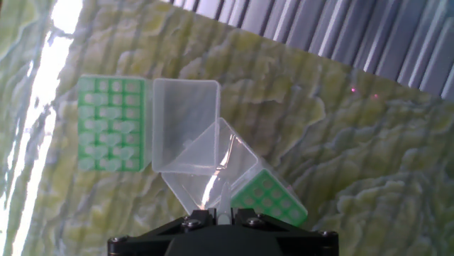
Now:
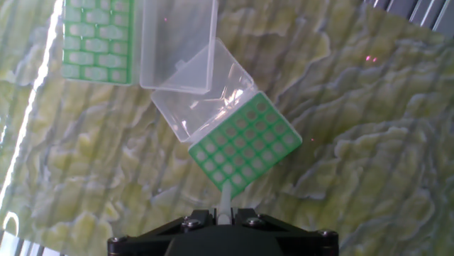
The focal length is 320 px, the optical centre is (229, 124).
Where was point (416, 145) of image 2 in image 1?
[413, 196]
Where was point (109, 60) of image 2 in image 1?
[123, 151]
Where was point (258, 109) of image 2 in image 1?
[265, 186]
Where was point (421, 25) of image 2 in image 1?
[409, 86]
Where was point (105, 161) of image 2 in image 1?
[117, 229]
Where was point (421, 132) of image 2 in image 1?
[417, 184]
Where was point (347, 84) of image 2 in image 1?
[344, 143]
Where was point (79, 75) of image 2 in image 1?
[94, 165]
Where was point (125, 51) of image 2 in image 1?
[137, 141]
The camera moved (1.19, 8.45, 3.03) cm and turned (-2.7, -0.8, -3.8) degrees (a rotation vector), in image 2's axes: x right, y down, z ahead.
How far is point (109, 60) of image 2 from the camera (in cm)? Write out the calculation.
In image 1: (123, 151)
Lens distortion: small
Corrected for the turn = (123, 151) rotated by (2.7, 0.8, 3.8) degrees = (127, 129)
Disparity in y = 129 - 60 = 69 px
Pixels from centre = 129 - 124 = 5 px
Depth = (focal length × move down - pixels from centre × move ahead) / disparity = (320 × 8.45 - 5 × 3.03) / 69 = (2704 - 15.15) / 69 = 2688.85 / 69 = 39.0 cm
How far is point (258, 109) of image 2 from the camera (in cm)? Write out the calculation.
In image 1: (265, 186)
Lens distortion: small
Corrected for the turn = (265, 186) rotated by (2.7, 0.8, 3.8) degrees = (266, 173)
Disparity in y = 173 - 109 = 64 px
Pixels from centre = 173 - 124 = 49 px
Depth = (focal length × move down - pixels from centre × move ahead) / disparity = (320 × 8.45 - 49 × 3.03) / 64 = (2704 - 148.47) / 64 = 2555.53 / 64 = 39.9 cm
